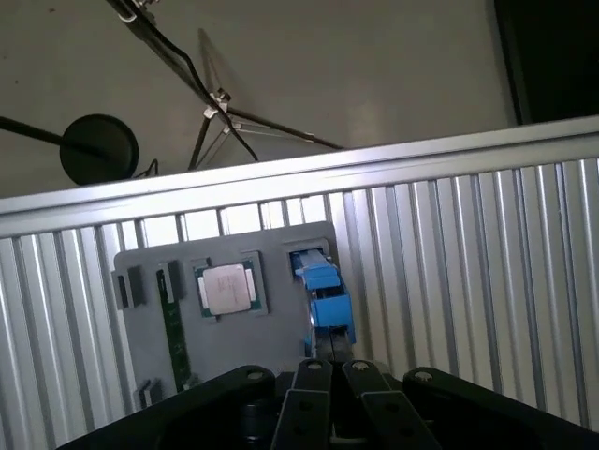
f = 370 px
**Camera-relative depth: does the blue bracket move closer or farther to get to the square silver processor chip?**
Farther

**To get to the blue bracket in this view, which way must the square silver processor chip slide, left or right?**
Right

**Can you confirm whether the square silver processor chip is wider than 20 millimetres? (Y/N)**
Y

